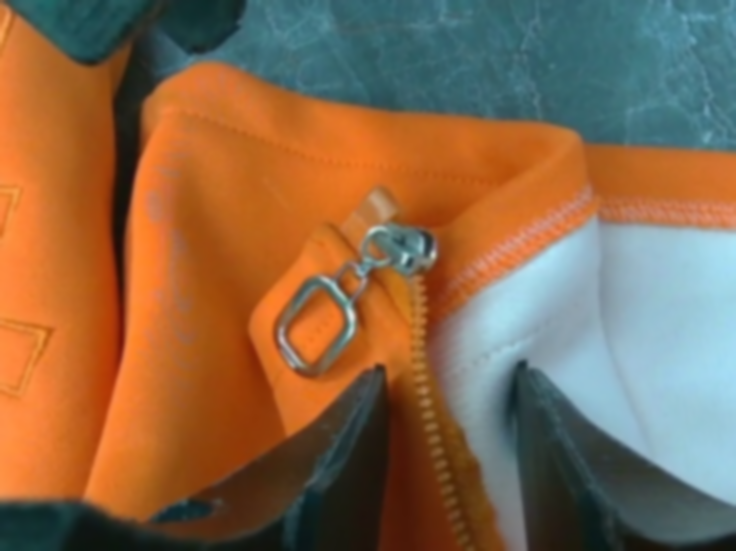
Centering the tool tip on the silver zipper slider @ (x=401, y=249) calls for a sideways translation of 10 mm to the left.
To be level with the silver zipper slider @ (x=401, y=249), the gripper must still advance 16 mm.
